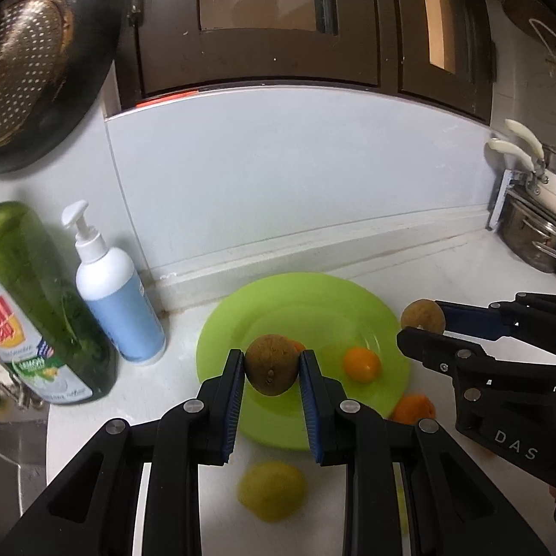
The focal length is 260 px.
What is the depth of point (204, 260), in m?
0.317
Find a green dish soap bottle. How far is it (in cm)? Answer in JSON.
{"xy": [61, 348], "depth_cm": 17.3}
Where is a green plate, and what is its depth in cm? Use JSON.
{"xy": [322, 311], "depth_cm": 30.6}
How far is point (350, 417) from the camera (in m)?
0.073
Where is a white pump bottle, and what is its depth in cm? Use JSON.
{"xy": [108, 282], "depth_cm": 19.0}
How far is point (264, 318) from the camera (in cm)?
30.3
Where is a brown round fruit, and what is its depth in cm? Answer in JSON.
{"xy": [270, 356], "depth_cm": 11.0}
